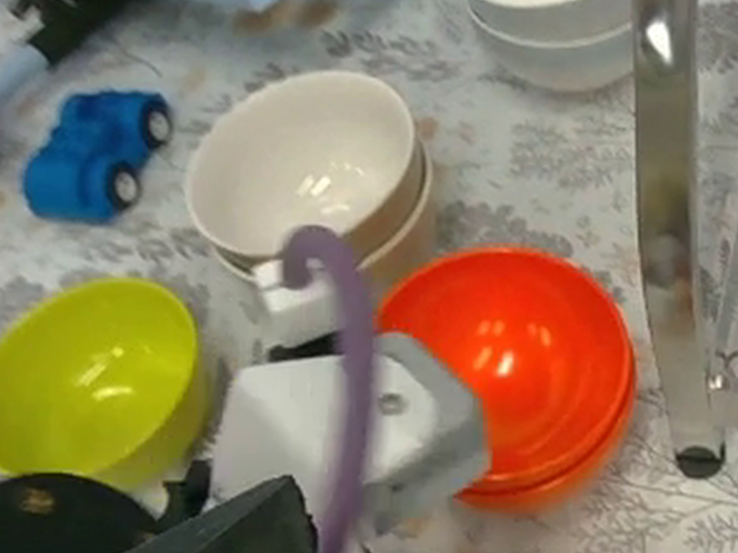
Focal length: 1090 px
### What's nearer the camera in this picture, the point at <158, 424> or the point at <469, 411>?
The point at <469, 411> is nearer the lens.

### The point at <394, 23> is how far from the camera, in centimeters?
Maybe 72.4 cm.

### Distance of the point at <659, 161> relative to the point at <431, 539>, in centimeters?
Around 22.3 cm.

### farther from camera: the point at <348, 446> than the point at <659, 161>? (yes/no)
no

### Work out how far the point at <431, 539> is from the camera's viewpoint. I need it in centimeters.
About 49.3 cm.

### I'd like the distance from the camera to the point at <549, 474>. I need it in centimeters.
41.5 cm.

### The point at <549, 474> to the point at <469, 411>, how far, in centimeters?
Somewhere around 16.2 cm.

